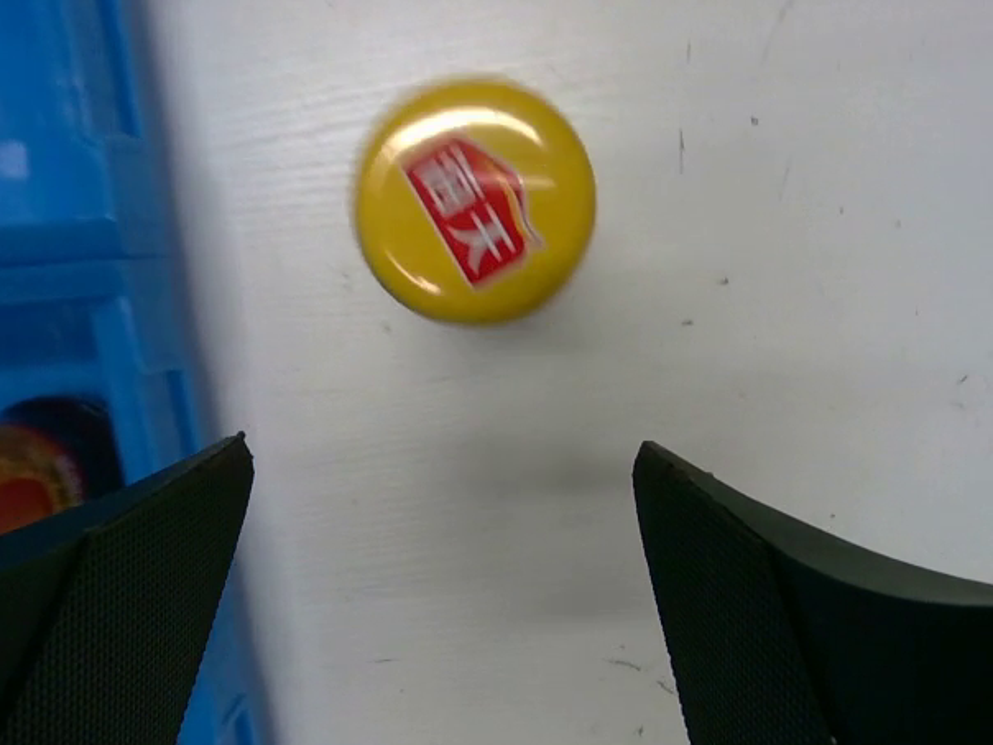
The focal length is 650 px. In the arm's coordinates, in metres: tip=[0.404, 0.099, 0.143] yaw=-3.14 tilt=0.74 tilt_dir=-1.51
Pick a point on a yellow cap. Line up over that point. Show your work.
Yellow cap: at (475, 178)
Going straight down, the gripper lands at: (469, 378)
Gap right in the picture ≈ 0.011 m
Gap up in the picture ≈ 0.053 m
Picture right, in the arm's axes = (cos(yaw), sin(yaw)) = (cos(-3.14), sin(-3.14)) = (-1.000, -0.002)
Picture up, in the arm's axes = (-sin(yaw), cos(yaw)) = (0.002, -1.000)
Move = gap right × picture right + gap up × picture up = 0.011 × (-1.000, -0.002) + 0.053 × (0.002, -1.000) = (-0.011, -0.053) m
Goal = tip + move = (0.404, 0.099) + (-0.011, -0.053) = (0.393, 0.046) m
Distance to move = √((-0.011)² + (-0.053)²) = 0.054 m
Lined up before moving (within 0.02 m)? 0.054 ≥ 0.02, so no
